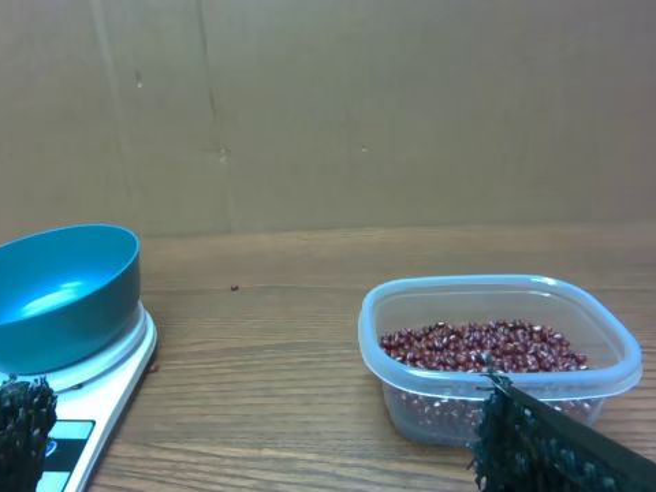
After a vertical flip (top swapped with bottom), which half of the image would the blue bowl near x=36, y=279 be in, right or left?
Left.
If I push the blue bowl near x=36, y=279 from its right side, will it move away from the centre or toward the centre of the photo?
Away from the centre.
